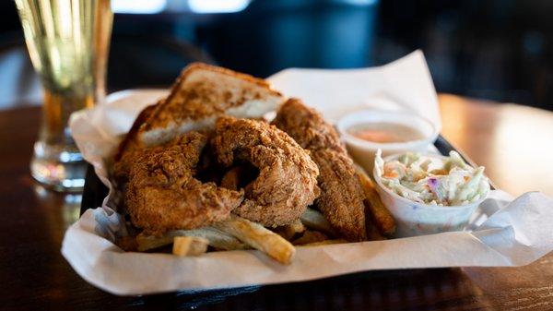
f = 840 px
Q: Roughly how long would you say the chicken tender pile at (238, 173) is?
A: 15.6 cm
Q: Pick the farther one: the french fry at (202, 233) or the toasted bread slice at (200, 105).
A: the toasted bread slice
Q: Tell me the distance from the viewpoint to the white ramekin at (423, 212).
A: 49.5 cm
